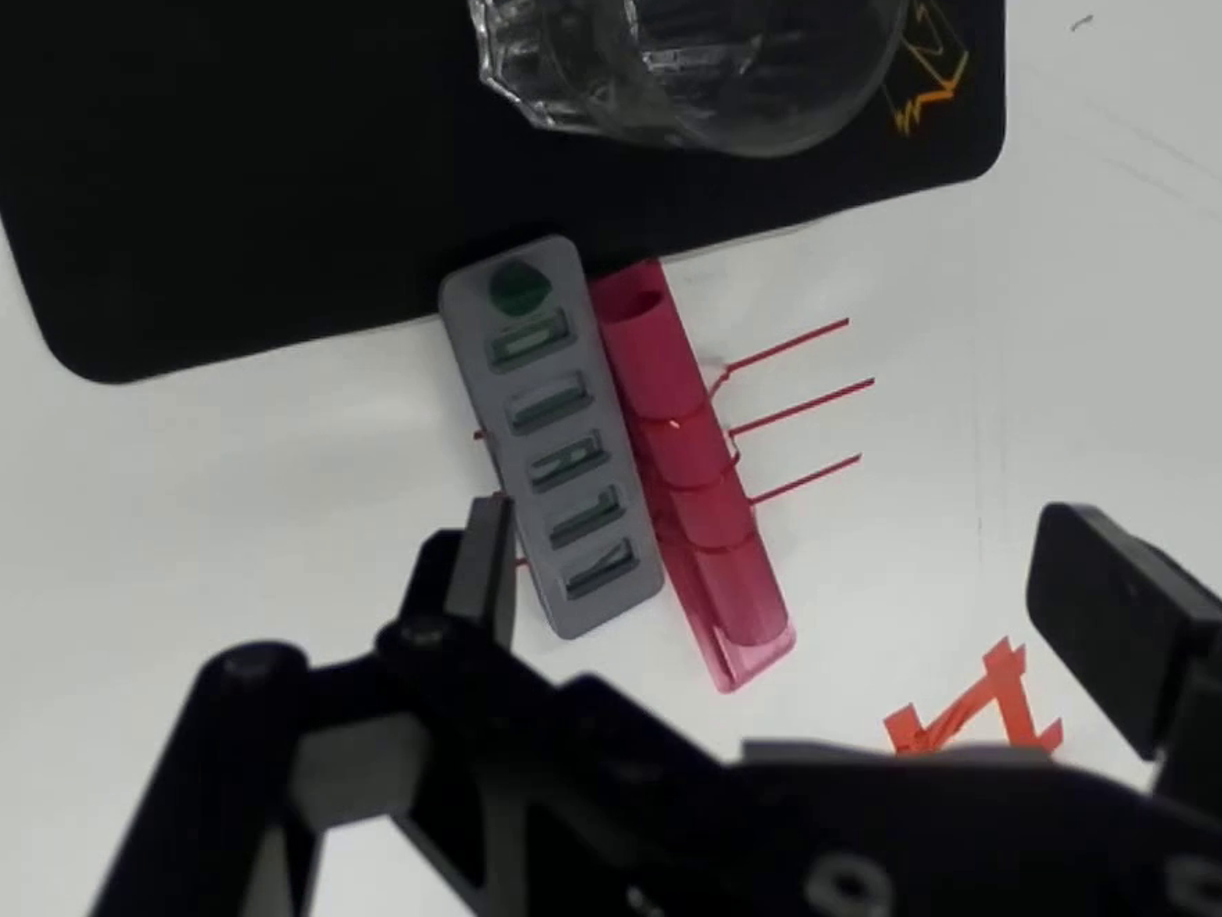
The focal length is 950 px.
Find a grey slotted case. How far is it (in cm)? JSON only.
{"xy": [554, 437], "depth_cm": 33.7}
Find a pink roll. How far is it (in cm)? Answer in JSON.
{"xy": [687, 475], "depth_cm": 35.0}
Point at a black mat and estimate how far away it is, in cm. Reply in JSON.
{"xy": [237, 128], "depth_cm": 27.9}
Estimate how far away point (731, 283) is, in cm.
36.8
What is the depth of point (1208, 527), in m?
0.547
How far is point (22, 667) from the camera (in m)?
0.292
